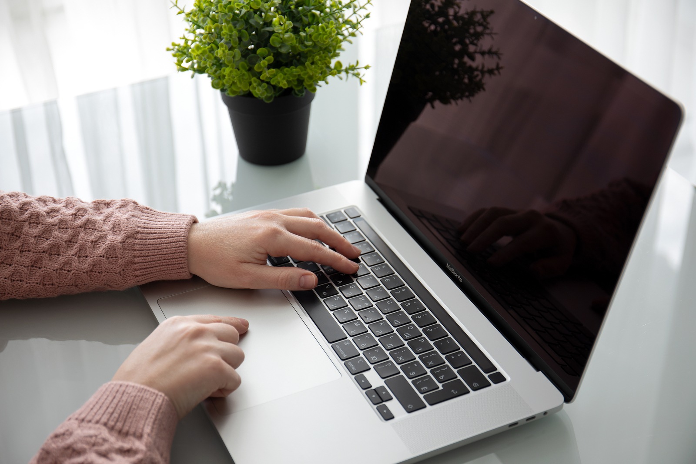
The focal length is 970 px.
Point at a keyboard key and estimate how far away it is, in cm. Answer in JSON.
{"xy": [320, 316], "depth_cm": 91.0}
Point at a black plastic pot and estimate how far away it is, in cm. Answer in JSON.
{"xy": [270, 127], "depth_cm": 110.2}
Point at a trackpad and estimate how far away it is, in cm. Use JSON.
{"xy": [262, 344], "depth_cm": 88.1}
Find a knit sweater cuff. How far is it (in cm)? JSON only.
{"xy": [161, 245], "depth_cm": 93.4}
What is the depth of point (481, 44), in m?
0.904
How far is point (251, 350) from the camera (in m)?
0.874
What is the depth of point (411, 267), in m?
0.967
